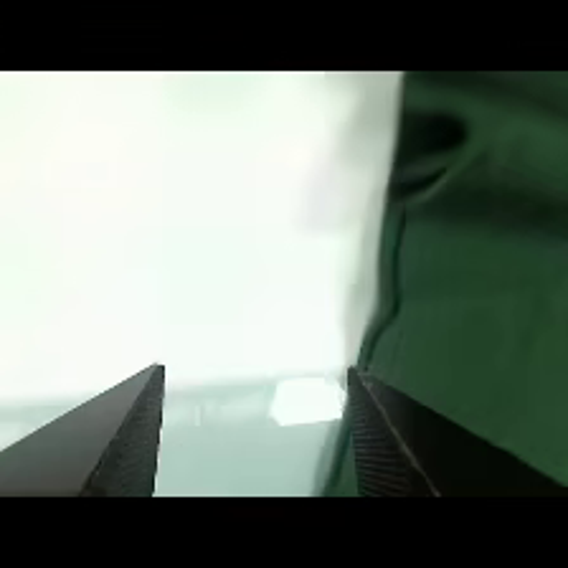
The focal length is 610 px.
**Question:** What's the z-distance of the surface at 374,153 from the camera, in centimeters?
**Answer:** Somewhere near 25.3 cm.

**Question:** Say which is nearer to the lens: the surface at 384,287 or the surface at 90,341.
**Answer:** The surface at 90,341, by the look of it.

**Question:** What's the z-distance of the surface at 546,125 from the camera, in centimeters?
**Answer:** 26.7 cm from the camera.

**Question:** Estimate, in the real 3D scene, the distance from the surface at 546,125 to the surface at 262,143. In centimeters, please.
**Answer:** roughly 12.9 cm

**Question:** distance from camera to the surface at 153,117, in centimeters?
**Answer:** Close to 21.7 cm.

**Question:** i need the depth for the surface at 110,234
In centimeters, please.
**Answer:** It's about 22.8 cm away.

**Question:** If I'm looking through this camera, how far away is the surface at 262,143, in centimeters?
**Answer:** 23.5 cm.

**Question:** Compute the norm of the vector from the surface at 384,287 to the surface at 110,234. In centimeters, please.
**Answer:** About 12.7 cm.

